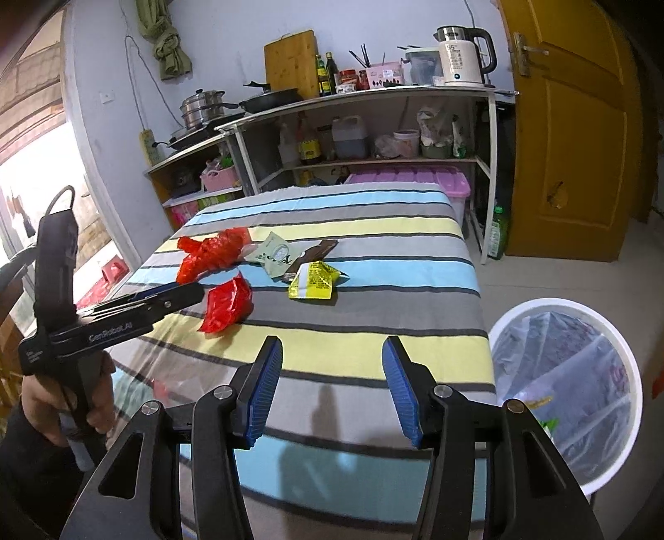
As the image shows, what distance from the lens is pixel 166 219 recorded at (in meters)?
1.333

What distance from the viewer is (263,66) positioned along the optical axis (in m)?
1.021

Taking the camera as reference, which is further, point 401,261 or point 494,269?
point 494,269

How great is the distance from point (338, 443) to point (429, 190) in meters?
0.420

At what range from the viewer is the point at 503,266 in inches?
36.67

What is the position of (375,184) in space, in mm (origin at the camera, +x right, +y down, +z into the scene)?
(87, -183, 463)

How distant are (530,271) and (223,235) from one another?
1.164 metres

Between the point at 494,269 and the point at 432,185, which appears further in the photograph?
the point at 494,269

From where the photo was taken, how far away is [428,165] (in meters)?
1.081

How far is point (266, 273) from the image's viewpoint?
1.033 feet

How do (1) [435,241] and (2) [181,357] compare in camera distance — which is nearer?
(2) [181,357]

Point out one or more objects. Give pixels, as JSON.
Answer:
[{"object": "bin", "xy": [572, 374]}]

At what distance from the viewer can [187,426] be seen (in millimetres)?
62

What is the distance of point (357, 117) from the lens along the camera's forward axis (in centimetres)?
100.4

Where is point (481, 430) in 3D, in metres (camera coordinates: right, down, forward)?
(0.049, 0.049, 0.061)

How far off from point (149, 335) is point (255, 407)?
282 mm

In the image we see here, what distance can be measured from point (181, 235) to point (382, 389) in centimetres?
52.7

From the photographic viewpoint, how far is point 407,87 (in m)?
0.609
